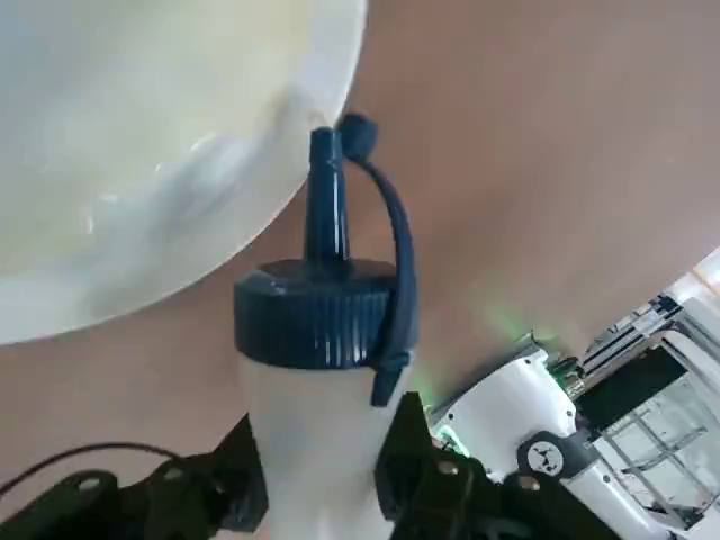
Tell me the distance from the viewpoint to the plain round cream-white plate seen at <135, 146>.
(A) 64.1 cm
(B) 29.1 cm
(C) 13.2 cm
(C) 13.2 cm
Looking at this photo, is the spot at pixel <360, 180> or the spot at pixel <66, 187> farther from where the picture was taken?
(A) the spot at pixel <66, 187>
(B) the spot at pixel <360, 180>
(B) the spot at pixel <360, 180>
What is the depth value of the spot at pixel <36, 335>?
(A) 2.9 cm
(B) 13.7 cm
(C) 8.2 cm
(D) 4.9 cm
(B) 13.7 cm
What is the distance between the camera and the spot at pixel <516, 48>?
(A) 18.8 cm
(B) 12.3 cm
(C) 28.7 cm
(A) 18.8 cm
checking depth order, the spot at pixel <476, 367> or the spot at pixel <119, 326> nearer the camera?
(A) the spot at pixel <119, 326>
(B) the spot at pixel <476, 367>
(A) the spot at pixel <119, 326>
